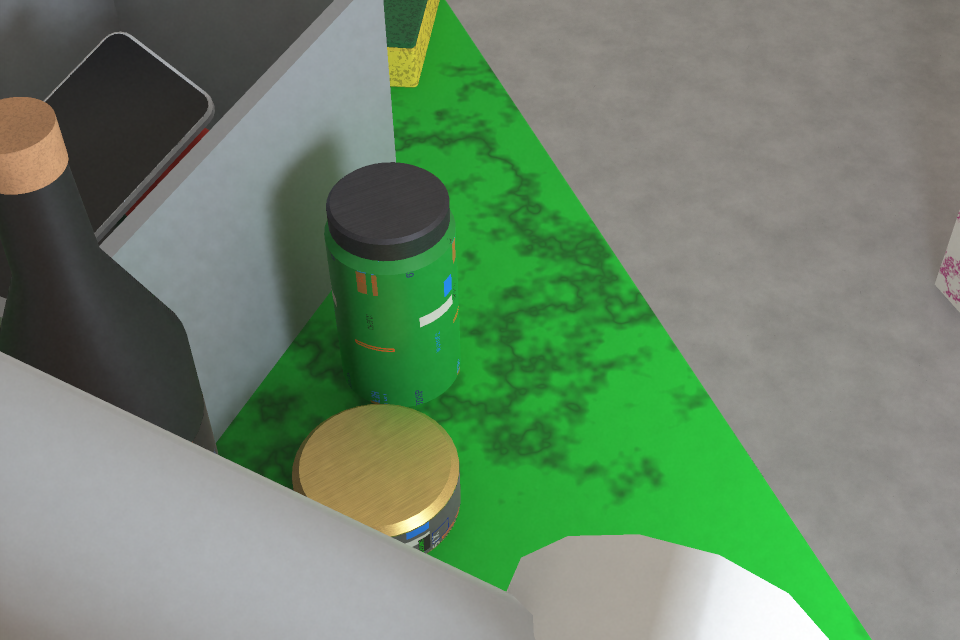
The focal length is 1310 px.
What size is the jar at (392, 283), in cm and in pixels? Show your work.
Actual size ≈ 13.5 cm
Endpoints: (387, 162), (397, 404)
Size in pixels = √((397 − 387)² + (404 − 162)²) = 242 px
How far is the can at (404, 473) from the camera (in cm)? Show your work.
Actual size ≈ 8.5 cm
Endpoints: (312, 430), (460, 500)
Size in pixels = √((460 − 312)² + (500 − 430)²) = 164 px
Depth = focal length × actual size / size in pixels = 1310 × 8.5 / 164 = 67.9 cm
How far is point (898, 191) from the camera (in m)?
2.212
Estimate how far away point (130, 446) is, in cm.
28.6
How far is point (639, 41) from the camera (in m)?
2.520
